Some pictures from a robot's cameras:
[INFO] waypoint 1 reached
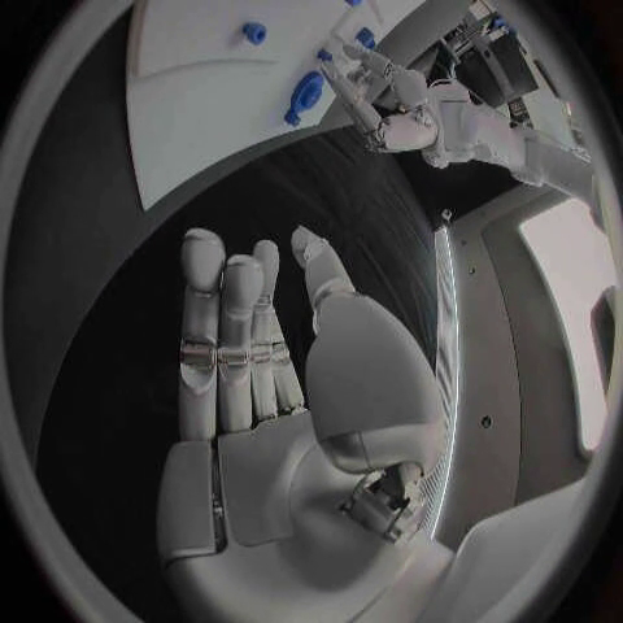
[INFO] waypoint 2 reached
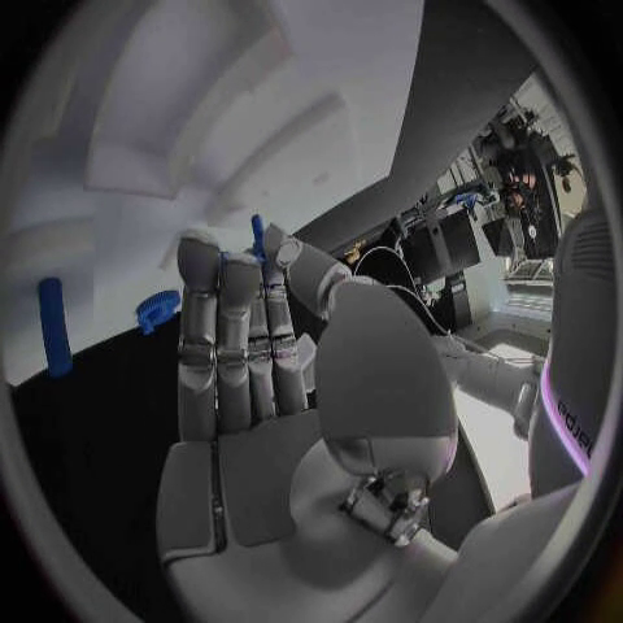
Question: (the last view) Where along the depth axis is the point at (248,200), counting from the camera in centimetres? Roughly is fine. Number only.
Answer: 12

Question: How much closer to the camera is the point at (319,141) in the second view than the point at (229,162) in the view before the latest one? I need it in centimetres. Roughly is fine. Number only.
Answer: 13

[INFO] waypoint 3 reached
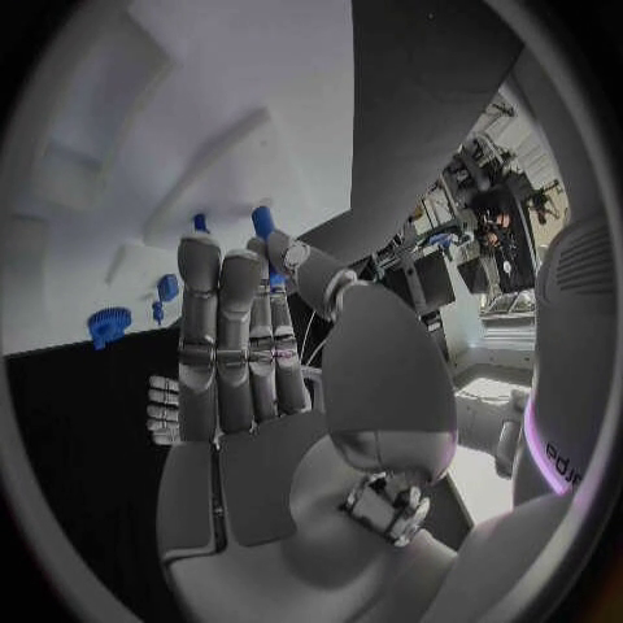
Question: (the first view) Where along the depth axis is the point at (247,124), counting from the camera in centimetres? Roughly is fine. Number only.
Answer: 16

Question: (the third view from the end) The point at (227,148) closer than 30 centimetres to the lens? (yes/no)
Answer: yes

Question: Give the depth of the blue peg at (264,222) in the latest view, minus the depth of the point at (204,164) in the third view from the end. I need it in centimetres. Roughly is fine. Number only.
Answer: -3

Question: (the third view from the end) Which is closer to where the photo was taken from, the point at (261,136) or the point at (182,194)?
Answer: point at (182,194)

